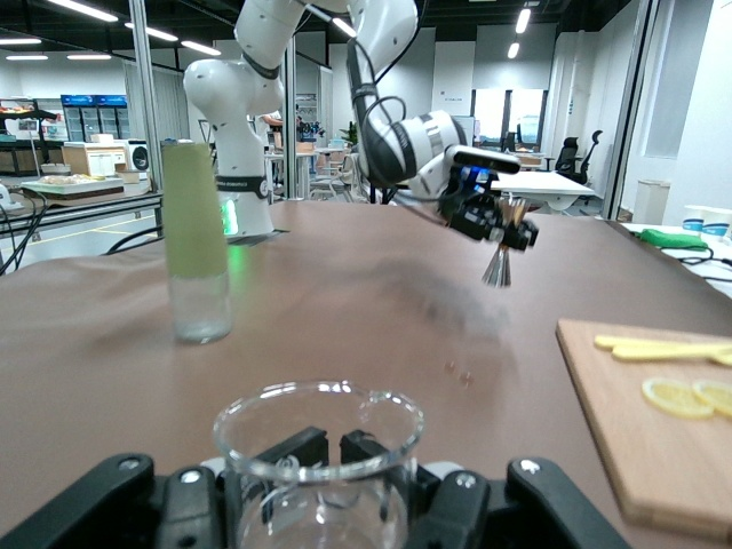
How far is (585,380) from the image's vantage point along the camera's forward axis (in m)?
0.450

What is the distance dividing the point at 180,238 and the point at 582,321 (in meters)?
0.523

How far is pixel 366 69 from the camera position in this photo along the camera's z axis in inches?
28.59

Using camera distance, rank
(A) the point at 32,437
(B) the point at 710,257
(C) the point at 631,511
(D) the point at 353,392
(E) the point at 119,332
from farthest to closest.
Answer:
(B) the point at 710,257, (E) the point at 119,332, (A) the point at 32,437, (C) the point at 631,511, (D) the point at 353,392

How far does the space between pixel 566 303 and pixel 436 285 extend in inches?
8.44

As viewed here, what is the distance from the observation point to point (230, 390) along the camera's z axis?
17.49 inches

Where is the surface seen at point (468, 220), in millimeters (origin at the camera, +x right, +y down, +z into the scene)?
(131, -74, 586)

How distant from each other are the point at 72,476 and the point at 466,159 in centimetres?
52.7

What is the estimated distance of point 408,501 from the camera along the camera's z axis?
11.1 centimetres

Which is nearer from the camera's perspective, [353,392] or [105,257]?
[353,392]

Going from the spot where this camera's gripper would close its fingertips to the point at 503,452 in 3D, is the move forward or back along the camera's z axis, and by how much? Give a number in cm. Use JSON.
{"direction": "forward", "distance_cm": 20.3}

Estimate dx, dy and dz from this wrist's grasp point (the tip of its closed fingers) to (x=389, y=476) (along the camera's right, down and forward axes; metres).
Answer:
(0.016, -0.008, -0.050)

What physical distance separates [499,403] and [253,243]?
2.475 feet

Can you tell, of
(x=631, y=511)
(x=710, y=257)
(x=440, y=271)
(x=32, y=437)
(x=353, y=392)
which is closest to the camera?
(x=353, y=392)

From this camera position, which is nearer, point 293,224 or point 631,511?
point 631,511

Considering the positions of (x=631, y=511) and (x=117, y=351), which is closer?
(x=631, y=511)

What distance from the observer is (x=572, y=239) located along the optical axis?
3.869ft

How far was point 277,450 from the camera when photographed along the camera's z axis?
13.9 cm

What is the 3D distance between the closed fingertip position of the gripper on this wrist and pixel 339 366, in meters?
0.338

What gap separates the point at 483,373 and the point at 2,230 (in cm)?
148.6

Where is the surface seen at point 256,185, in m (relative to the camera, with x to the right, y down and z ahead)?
(-0.268, -0.217, 1.057)

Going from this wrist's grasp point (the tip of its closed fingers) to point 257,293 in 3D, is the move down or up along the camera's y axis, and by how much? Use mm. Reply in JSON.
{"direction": "up", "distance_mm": 32}

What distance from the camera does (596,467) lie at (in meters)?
0.352

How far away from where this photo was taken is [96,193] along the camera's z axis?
1.751m

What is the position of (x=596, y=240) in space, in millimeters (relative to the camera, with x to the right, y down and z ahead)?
(614, -96, 1189)

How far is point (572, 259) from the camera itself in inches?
38.97
